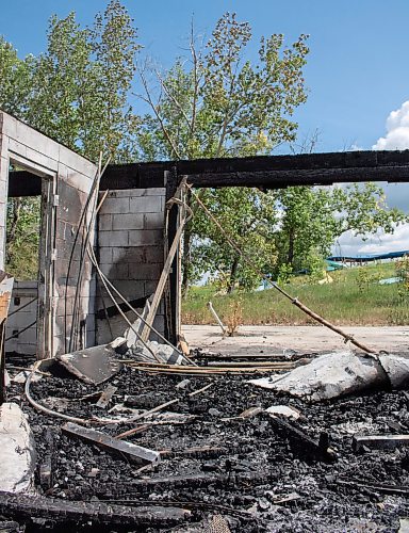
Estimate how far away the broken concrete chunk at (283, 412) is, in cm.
434.8
